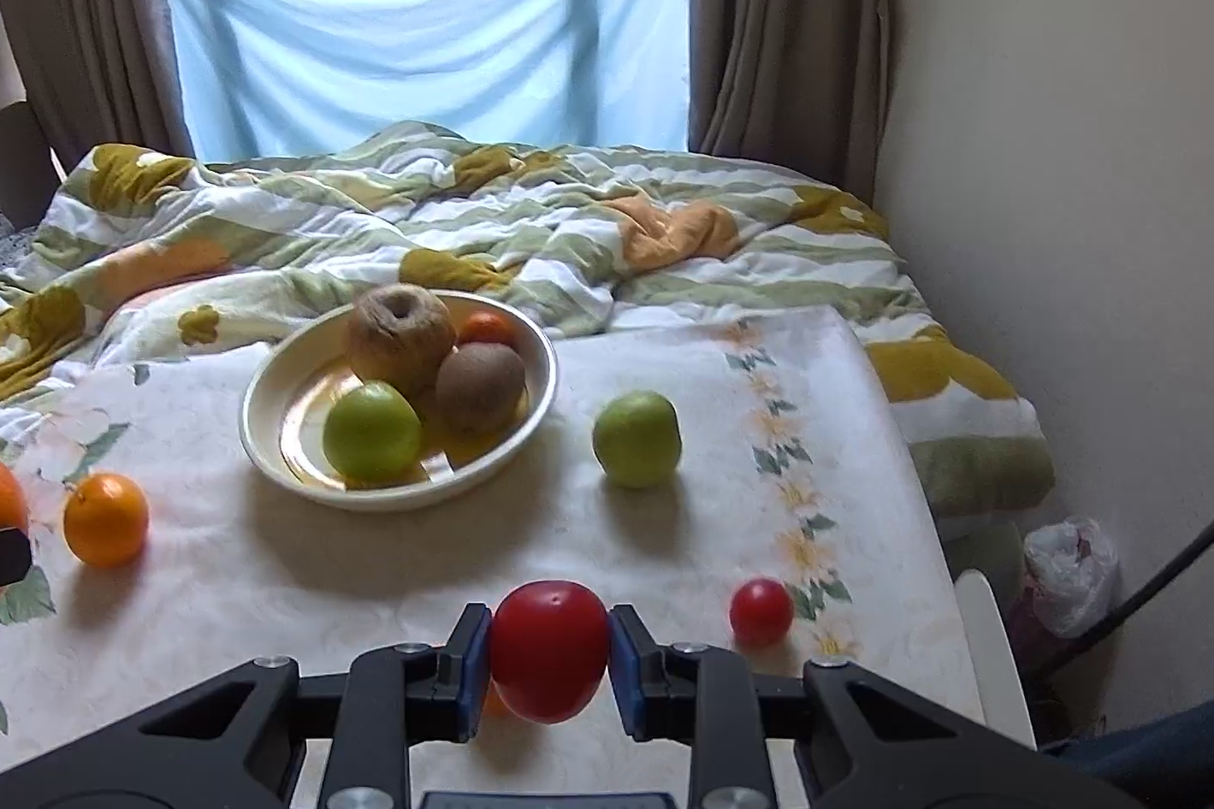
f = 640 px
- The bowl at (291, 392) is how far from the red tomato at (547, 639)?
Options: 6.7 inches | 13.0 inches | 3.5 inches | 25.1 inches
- 13.0 inches
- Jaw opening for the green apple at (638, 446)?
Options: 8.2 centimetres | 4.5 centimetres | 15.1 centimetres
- 4.5 centimetres
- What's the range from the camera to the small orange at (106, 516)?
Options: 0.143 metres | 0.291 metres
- 0.291 metres
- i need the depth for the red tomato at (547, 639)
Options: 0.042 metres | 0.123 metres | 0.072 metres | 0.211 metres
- 0.123 metres
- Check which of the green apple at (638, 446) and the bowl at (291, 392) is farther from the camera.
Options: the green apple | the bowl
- the bowl
